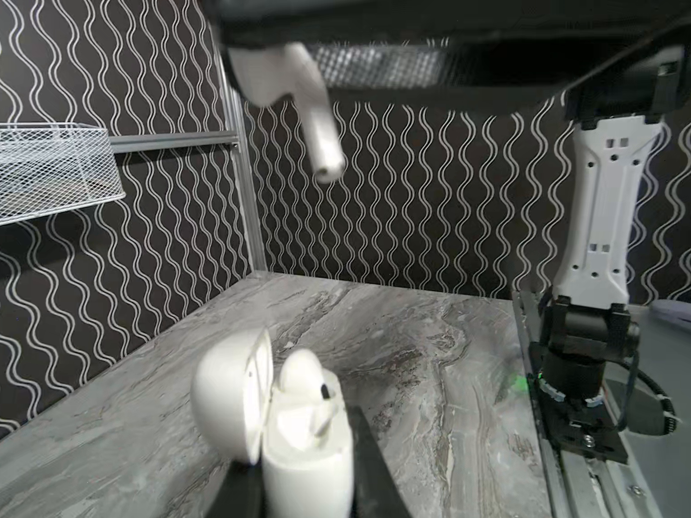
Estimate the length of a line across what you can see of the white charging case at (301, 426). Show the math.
Actual span ≈ 2.6 cm
Opposite edges: (246, 463), (343, 399)
Apparent span = sqrt((343 - 246)^2 + (463 - 399)^2) = 116 px
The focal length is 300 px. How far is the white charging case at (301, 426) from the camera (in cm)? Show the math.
Distance = focal length * actual span / apparent span = 300 * 2.6 / 116 = 6.7 cm
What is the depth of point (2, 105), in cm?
48.5
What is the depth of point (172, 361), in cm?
60.1
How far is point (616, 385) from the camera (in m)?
0.432
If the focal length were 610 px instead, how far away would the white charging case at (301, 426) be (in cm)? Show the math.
Distance = focal length * actual span / apparent span = 610 * 2.6 / 116 = 13.7 cm
